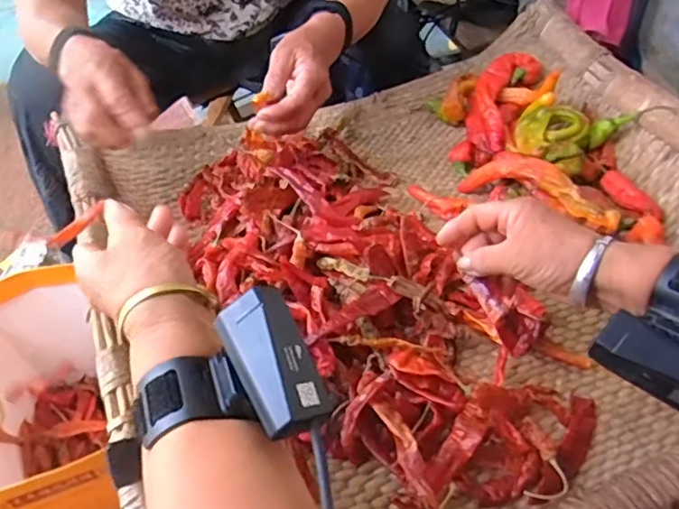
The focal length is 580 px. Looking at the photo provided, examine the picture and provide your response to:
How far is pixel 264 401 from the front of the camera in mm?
264

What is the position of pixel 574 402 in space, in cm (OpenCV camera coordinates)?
(18.0, 11.3, 44.6)

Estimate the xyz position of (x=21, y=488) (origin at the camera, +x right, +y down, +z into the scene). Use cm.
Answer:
(-29.7, 21.9, 54.3)

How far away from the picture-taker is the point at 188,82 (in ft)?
3.076

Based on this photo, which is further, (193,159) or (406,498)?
(193,159)

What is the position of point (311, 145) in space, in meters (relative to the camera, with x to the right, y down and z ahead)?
(-0.032, -0.127, 0.677)

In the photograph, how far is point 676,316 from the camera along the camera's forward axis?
1.160ft

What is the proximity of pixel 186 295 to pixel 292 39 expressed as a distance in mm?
366

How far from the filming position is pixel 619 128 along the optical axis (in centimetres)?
63.1

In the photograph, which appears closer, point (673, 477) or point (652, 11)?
point (673, 477)

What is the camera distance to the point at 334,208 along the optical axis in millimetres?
581

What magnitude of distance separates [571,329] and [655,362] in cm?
16.8

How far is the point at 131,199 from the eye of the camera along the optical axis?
0.613 metres

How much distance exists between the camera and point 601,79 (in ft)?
2.228

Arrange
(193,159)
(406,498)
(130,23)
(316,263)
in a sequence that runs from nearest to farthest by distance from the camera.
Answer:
(406,498) → (316,263) → (193,159) → (130,23)

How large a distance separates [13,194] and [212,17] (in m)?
0.635

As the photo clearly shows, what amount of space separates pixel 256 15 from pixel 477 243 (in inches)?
23.78

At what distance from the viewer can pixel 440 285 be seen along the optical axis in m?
0.507

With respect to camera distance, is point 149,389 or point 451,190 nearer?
point 149,389

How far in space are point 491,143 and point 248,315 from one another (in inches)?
18.17

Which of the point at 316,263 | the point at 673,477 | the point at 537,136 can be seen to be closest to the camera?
the point at 673,477

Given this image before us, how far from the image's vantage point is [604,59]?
2.225 feet

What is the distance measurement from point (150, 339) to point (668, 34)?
1.144 metres
